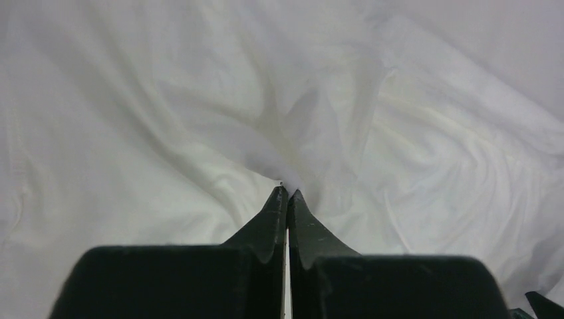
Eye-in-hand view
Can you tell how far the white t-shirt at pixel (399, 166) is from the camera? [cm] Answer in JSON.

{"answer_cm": 24}

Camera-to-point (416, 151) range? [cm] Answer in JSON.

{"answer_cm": 24}

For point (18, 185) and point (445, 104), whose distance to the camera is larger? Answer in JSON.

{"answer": "point (445, 104)"}

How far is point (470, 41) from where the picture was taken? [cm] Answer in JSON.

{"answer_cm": 22}

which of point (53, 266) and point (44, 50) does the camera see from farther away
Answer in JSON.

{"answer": "point (53, 266)"}

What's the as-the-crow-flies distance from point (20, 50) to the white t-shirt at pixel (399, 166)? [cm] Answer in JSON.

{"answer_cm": 25}

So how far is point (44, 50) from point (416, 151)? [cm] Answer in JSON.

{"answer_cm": 25}

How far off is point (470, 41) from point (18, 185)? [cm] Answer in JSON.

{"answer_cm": 32}

